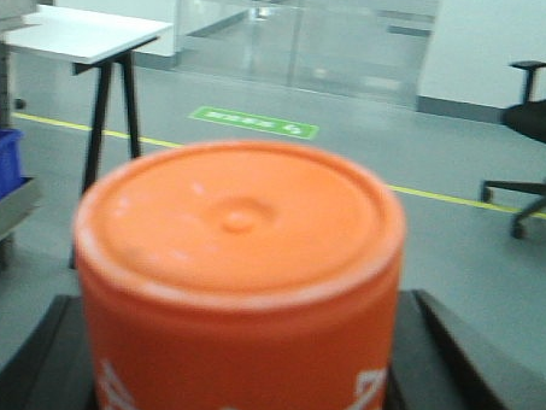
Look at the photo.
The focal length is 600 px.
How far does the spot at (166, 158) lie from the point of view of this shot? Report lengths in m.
0.092 m

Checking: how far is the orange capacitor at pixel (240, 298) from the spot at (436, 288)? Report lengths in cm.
214.6 cm

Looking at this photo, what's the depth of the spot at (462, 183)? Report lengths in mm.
3006 mm

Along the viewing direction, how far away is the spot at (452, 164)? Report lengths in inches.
128.1 in

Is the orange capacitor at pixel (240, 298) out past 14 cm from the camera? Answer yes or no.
no

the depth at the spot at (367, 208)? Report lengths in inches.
3.3 in

